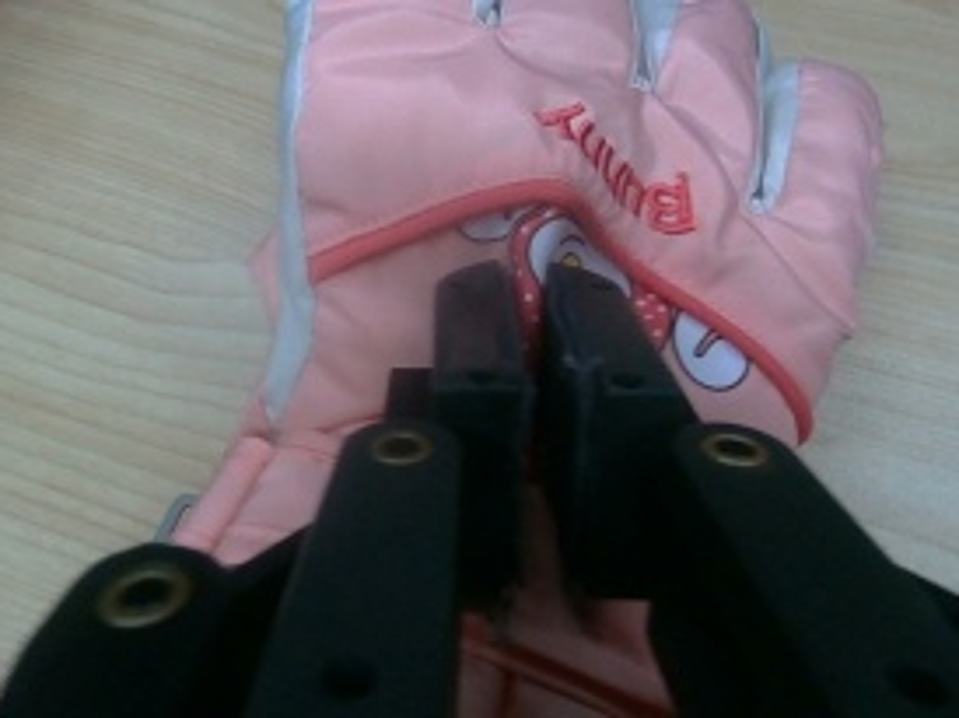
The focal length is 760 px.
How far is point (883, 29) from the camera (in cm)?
22.1
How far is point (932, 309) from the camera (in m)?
0.178
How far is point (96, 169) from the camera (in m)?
0.223
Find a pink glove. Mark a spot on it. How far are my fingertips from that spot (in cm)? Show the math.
Where the fingertips would meet: at (507, 341), depth ≈ 11.2 cm
Pink glove: at (547, 113), depth ≈ 11.2 cm
Forward = object depth - fingertip depth = 11.2 - 11.2 = 0.0 cm
Right of the fingertips ≈ 0.6 cm
Down from the fingertips ≈ -3.3 cm
Total distance = sqrt(forward^2 + right^2 + down^2) = sqrt(0.0^2 + 0.6^2 + (-3.3)^2) = 3.4 cm
